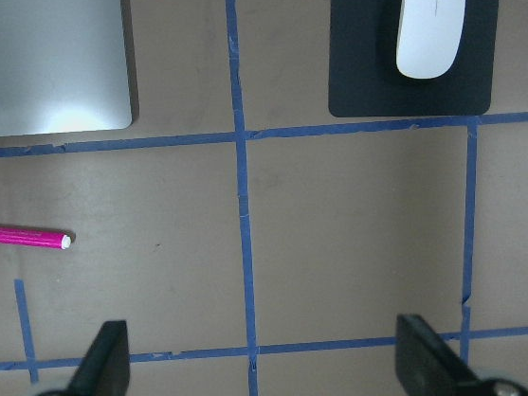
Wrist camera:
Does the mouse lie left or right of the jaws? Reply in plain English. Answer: The mouse? right.
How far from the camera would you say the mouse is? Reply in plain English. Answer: Estimated at 40.8 centimeters.
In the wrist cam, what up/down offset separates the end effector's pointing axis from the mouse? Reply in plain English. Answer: Approximately 18.0 centimeters up.
